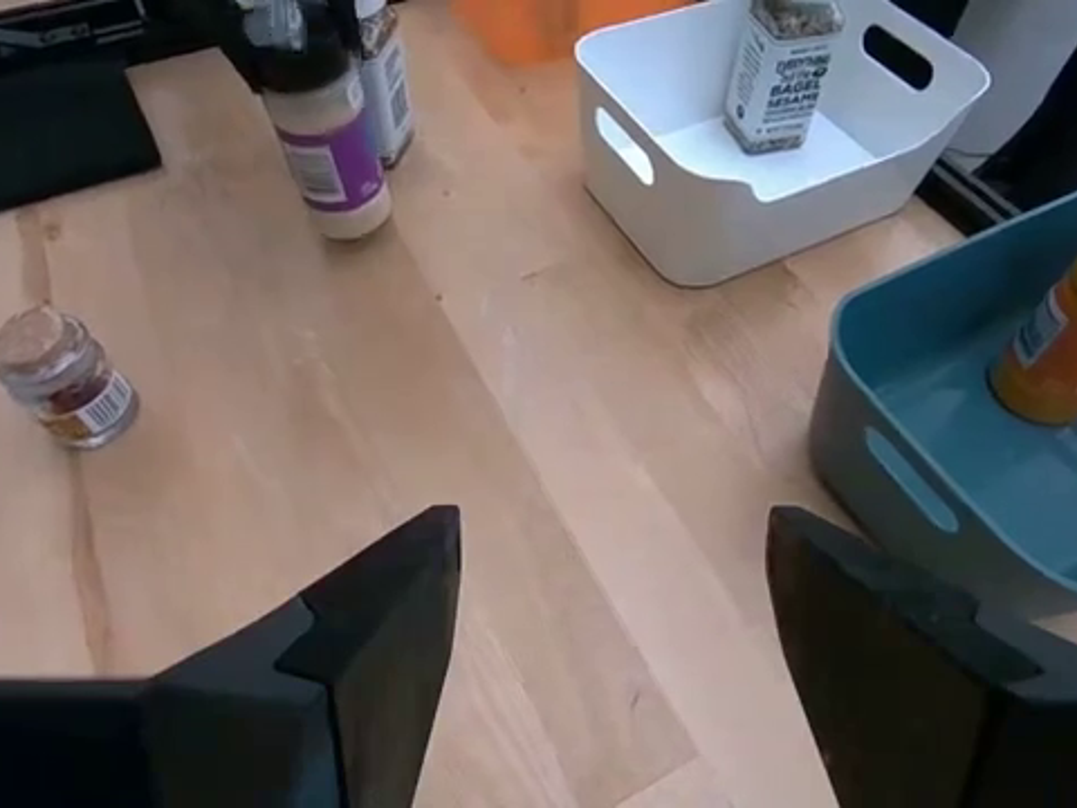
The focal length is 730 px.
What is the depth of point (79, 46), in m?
0.49
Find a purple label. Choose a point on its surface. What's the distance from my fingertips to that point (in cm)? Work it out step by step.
Where the fingertips would meet: pixel (617, 531), depth ≈ 10.9 cm
Purple label: pixel (333, 160), depth ≈ 36.3 cm
Ahead = object depth − fingertip depth = 36.3 − 10.9 = 25.4 cm
Right of the fingertips ≈ -11.8 cm
Down from the fingertips ≈ -14.2 cm
Total distance = √(ahead² + right² + down²) = √(25.4² + (-11.8)² + (-14.2)²) = 31.4 cm
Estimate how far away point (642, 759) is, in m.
0.27
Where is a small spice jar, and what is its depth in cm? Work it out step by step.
Location: (54, 371)
Edges: (32, 409), (97, 344)
Span in pixels = √((97 − 32)² + (409 − 344)²) = 92 px
Physical span ≈ 3.7 cm
Depth = focal length × physical span ÷ span in pixels = 730 × 3.7 ÷ 92 = 29.4 cm
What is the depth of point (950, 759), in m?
0.06
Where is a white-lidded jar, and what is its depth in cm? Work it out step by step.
Location: (313, 97)
Edges: (276, 133), (365, 103)
Span in pixels = √((365 − 276)² + (133 − 103)²) = 94 px
Physical span ≈ 4.5 cm
Depth = focal length × physical span ÷ span in pixels = 730 × 4.5 ÷ 94 = 34.9 cm
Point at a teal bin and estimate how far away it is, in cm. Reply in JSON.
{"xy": [1046, 515], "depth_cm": 32.6}
